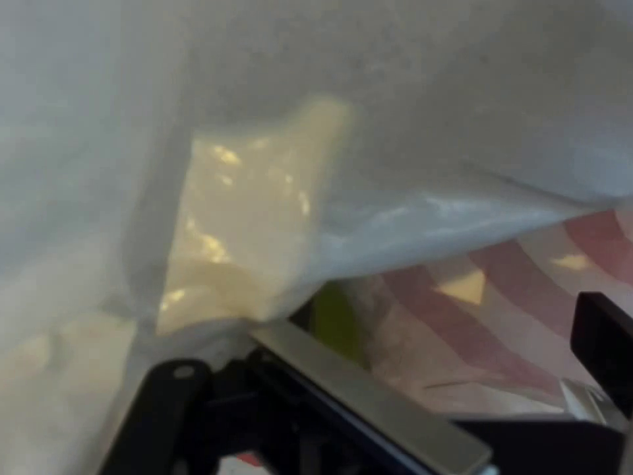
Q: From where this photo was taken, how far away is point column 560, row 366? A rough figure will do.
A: Roughly 223 mm.
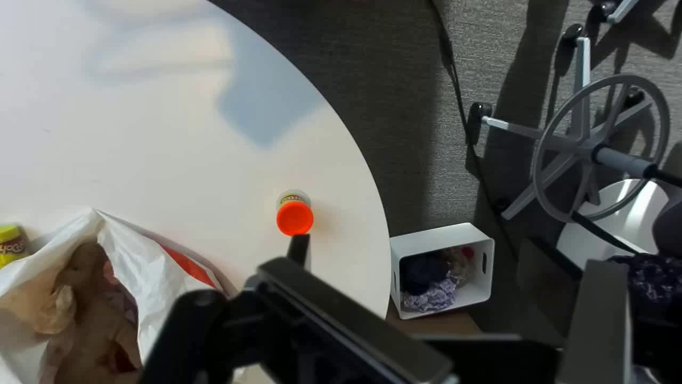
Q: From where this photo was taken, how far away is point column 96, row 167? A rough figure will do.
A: Roughly 509 mm.
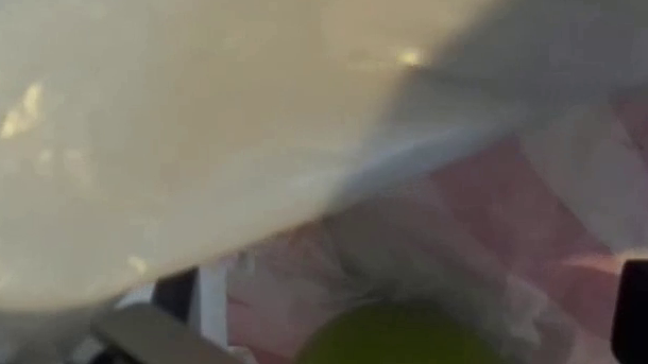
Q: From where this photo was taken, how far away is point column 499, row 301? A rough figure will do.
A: Roughly 212 mm.
